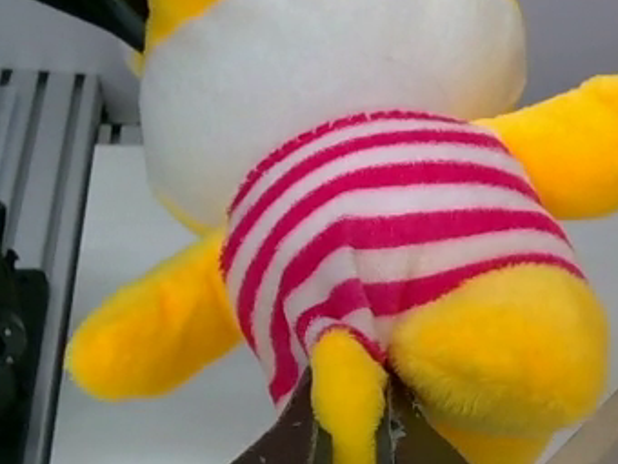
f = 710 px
Prompt: Is it the case that the spot at [79, 50] is closer to the camera than the spot at [286, 53]?
Response: Nope.

Prompt: What's the depth to the spot at [55, 312], in millimeters? A rough figure will do.
Response: 504 mm.

Prompt: Is the spot at [219, 170] nearer to the camera than the spot at [126, 275], or the other way round?
Response: The spot at [219, 170].

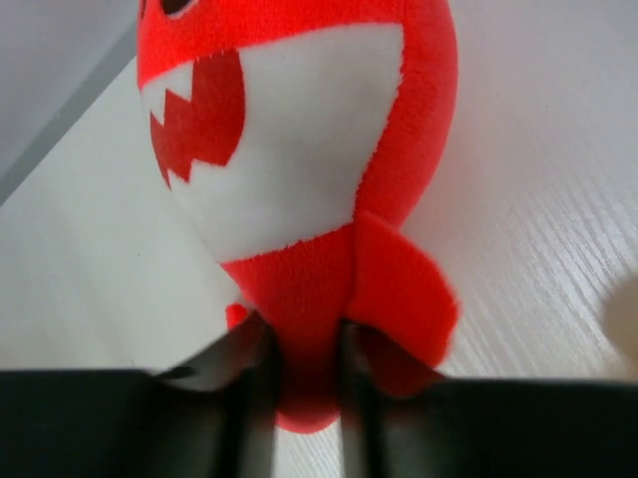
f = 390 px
Prompt: Is it the case that the spot at [467, 287] is closer to the camera than the spot at [180, 158]?
Response: Nope.

Prompt: What's the depth to the spot at [588, 94], in millimeters? A rough figure will do.
Response: 145 mm.

Prompt: Is the spot at [147, 174] nearer to the camera than the spot at [421, 99], or the other way round?
Response: The spot at [421, 99].

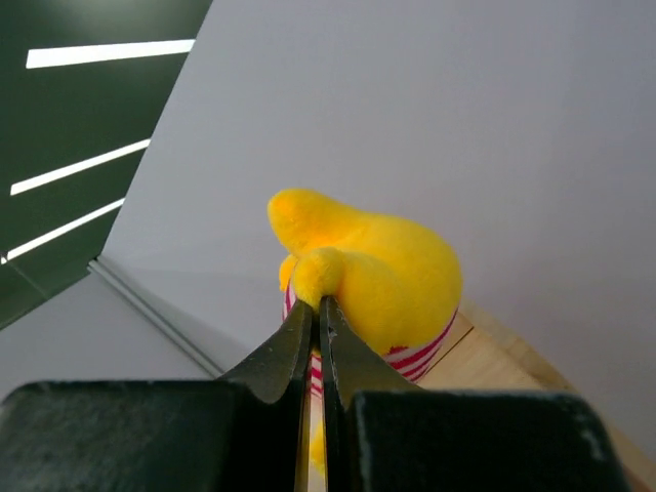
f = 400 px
Prompt: Is it the case that the spot at [100, 138] is closer to the camera than the spot at [256, 63]?
Response: Nope.

Prompt: What's the depth to the spot at [607, 203], in millimeters? A rough figure will do.
Response: 448 mm.

Prompt: Is the spot at [57, 78] nearer to the camera than the spot at [236, 313], or the other way round?
Response: The spot at [236, 313].

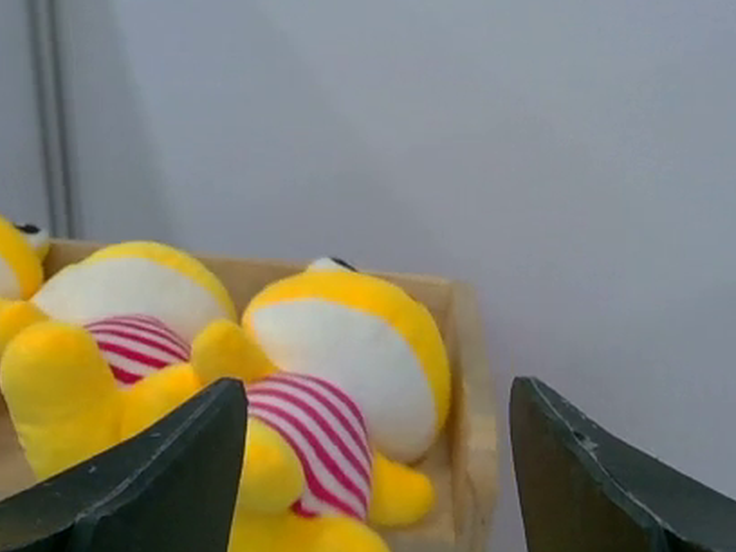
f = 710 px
Prompt: Is it the case that the spot at [671, 26] is closer to the camera than the spot at [404, 264]?
Response: Yep.

Prompt: What's the depth to the spot at [453, 123], in millimeters? A rough figure will do.
Response: 576 mm.

Prompt: Is the spot at [607, 284] nearer to the camera than the spot at [154, 294], or the other way round?
Response: The spot at [154, 294].

